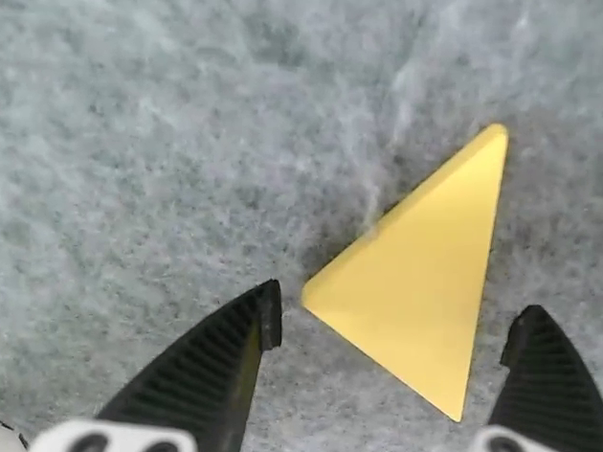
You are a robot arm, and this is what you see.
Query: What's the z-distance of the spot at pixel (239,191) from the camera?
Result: ~12.2 cm
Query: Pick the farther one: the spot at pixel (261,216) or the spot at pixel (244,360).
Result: the spot at pixel (261,216)
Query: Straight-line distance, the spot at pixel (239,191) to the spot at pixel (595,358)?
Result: ~12.2 cm
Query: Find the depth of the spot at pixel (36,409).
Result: ~17.9 cm
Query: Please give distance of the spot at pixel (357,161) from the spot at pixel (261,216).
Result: ~3.2 cm
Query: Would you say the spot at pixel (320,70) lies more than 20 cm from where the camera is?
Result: nope
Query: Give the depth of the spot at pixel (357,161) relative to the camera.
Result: ~11.4 cm
